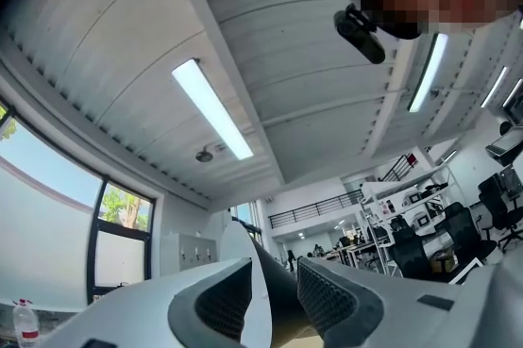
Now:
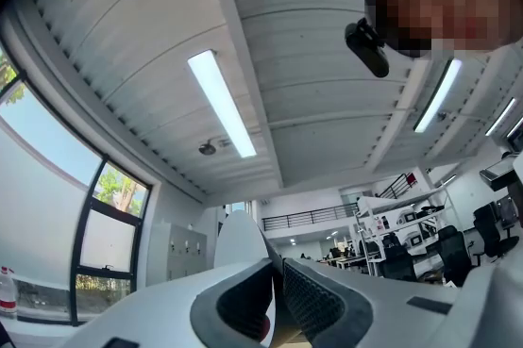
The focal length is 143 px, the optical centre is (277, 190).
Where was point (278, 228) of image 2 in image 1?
[285, 224]
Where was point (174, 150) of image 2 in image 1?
[172, 161]
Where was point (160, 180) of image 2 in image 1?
[163, 192]
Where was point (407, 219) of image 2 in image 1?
[412, 200]
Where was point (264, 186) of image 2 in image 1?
[266, 184]
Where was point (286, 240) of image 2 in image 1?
[294, 234]
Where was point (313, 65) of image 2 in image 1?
[298, 58]
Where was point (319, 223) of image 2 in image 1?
[325, 214]
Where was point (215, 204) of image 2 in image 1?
[220, 208]
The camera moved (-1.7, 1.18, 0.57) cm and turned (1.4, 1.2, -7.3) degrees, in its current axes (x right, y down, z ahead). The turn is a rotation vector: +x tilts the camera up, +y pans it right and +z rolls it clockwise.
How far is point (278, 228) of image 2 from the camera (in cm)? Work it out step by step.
In image 1: (285, 224)
Lens distortion: small
With the camera's turn undone = (285, 224) rotated by (-1.4, -1.2, 7.3) degrees = (277, 228)
Shift in x = 277 - 278 = -1 px, too small to triangulate
Depth ≈ 533.4 cm
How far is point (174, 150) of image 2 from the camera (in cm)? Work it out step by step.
In image 1: (172, 161)
Lens distortion: too large to triangulate
Depth ≈ 186.9 cm
